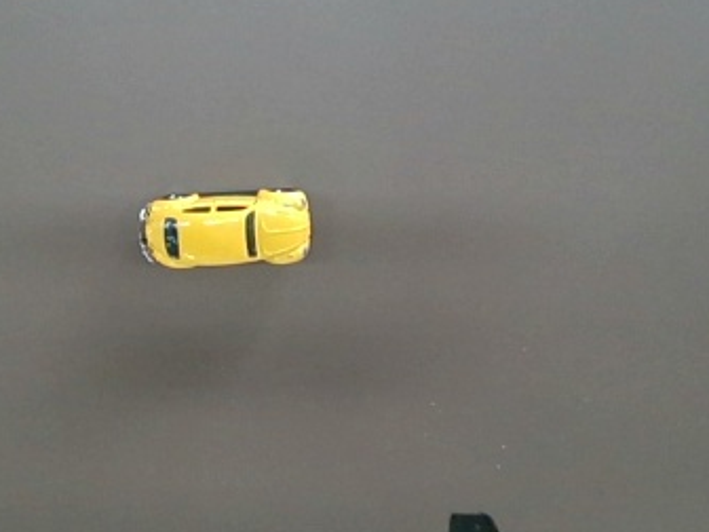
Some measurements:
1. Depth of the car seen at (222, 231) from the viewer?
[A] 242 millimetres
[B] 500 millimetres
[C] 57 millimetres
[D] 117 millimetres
B
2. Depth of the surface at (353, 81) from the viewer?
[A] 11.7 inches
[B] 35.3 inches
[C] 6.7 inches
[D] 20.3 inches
D
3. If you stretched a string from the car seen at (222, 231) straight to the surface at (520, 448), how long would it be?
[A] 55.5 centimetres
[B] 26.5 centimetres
B
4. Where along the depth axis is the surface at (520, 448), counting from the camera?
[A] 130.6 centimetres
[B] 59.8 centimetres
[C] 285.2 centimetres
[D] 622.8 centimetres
B
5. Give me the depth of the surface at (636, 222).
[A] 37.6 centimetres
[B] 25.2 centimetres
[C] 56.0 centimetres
C
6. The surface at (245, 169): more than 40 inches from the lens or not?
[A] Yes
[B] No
B
